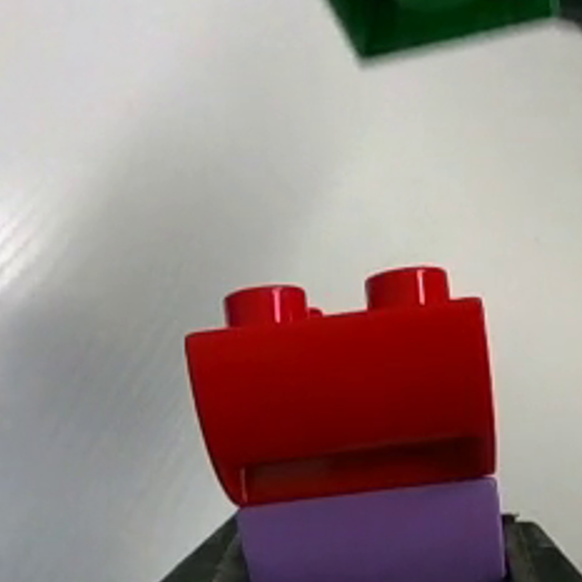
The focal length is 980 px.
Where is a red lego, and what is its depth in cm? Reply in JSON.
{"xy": [343, 403], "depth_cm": 11.9}
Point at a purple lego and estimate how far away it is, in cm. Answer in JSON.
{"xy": [405, 555], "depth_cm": 12.4}
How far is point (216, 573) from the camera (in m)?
0.117
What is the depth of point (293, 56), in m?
0.400
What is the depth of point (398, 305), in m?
0.121
